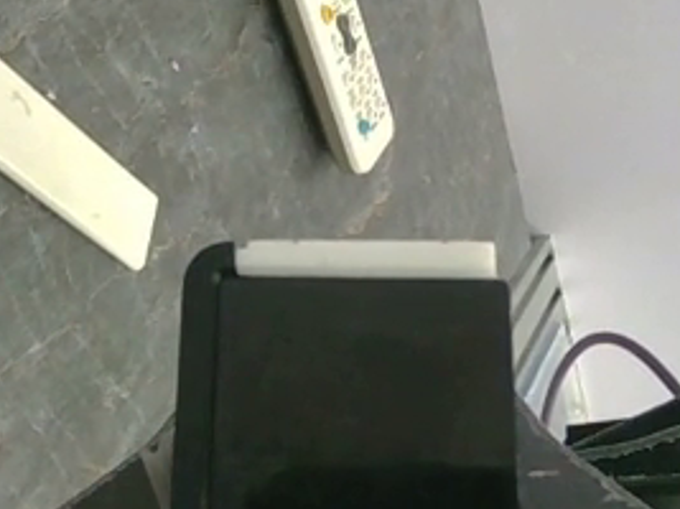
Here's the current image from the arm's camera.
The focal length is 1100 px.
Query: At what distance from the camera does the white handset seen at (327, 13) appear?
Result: ~47 centimeters
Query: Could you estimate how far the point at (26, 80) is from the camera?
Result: ~33 centimeters
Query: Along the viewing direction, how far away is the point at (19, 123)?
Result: ~32 centimeters
